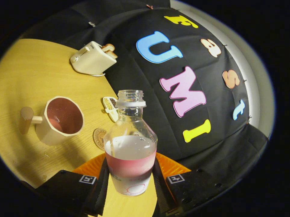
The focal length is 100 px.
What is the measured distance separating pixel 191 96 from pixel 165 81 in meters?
0.222

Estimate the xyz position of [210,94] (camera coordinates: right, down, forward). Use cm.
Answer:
(52.8, -13.5, 65.6)

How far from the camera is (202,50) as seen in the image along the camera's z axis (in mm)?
580

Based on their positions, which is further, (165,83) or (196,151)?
(196,151)

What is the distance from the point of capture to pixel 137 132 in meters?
0.092

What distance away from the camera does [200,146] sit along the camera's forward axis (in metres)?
0.754

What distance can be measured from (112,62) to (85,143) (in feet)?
1.549

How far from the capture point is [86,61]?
32.2cm

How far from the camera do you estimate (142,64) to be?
626 mm

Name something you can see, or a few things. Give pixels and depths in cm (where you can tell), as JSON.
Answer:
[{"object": "beige faceted cup", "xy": [60, 120], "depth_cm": 14.6}, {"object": "light wooden table", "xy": [27, 75]}, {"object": "round brown coaster", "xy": [99, 138], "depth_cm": 25.3}, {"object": "cream toaster", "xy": [93, 59], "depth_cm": 32.9}]

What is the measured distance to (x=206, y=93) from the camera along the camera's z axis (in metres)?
0.656

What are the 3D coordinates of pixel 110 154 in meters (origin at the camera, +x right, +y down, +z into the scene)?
(-0.034, 0.054, 0.086)

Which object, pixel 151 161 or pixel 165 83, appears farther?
pixel 165 83

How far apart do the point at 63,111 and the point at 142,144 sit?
157mm

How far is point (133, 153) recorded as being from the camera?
0.273 feet

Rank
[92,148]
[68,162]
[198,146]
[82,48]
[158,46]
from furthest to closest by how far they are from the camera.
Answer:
[198,146] > [158,46] > [82,48] > [92,148] > [68,162]

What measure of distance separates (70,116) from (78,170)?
4.64 inches

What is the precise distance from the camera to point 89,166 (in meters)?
0.081
